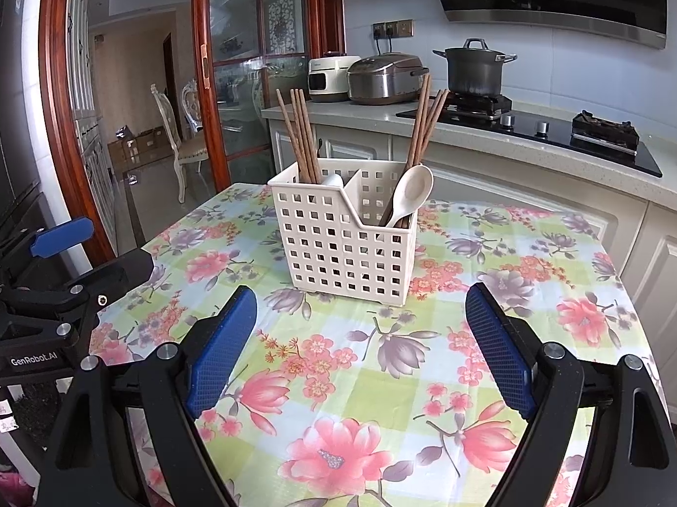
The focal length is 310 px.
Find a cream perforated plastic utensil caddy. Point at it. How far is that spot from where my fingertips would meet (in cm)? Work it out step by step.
Where the fingertips would meet: at (364, 294), depth ≈ 12.9 cm
Cream perforated plastic utensil caddy: at (336, 248), depth ≈ 31.9 cm
Ahead = object depth − fingertip depth = 31.9 − 12.9 = 19.0 cm
Right of the fingertips ≈ -2.8 cm
Down from the fingertips ≈ 0.4 cm
Total distance = √(ahead² + right² + down²) = √(19.0² + (-2.8)² + 0.4²) = 19.2 cm
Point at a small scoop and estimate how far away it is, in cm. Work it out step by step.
Location: (413, 188)
Edges: (394, 190), (422, 204)
Size in pixels = √((422 − 394)² + (204 − 190)²) = 31 px
True size ≈ 3.2 cm
Distance from the camera = focal length × true size / size in pixels = 310 × 3.2 / 31 = 32.0 cm
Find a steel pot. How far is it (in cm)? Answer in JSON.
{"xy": [473, 68], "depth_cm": 84.1}
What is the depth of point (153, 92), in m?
2.052
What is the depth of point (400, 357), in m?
0.276
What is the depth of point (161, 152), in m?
4.312
